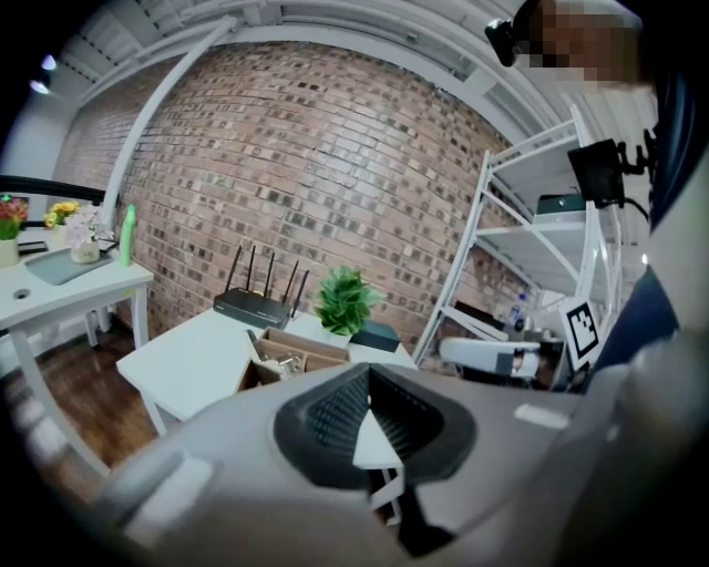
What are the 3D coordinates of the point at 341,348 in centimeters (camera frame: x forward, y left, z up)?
(37.0, 3.9, -15.1)

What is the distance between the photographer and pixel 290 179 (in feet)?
2.101

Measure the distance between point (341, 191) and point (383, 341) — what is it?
2.202ft

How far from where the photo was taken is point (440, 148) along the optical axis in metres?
0.697

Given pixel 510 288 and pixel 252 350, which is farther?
pixel 510 288

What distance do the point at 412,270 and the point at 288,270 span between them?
1.894 ft

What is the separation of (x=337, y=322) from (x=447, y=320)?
2.231 ft

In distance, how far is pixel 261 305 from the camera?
0.553 meters

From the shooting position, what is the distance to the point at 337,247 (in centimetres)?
72.2

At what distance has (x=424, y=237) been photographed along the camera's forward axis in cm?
76.7

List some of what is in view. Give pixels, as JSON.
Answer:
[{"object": "container", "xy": [297, 347]}]

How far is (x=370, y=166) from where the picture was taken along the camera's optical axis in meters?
0.676

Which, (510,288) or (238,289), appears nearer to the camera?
(238,289)

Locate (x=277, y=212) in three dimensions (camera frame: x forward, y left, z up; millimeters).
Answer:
(658, 355, 310)

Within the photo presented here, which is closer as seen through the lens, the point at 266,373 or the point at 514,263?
the point at 266,373

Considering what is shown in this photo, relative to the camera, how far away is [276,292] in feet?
2.348

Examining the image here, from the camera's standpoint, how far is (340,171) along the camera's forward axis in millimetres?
663

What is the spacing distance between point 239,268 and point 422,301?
0.900 m
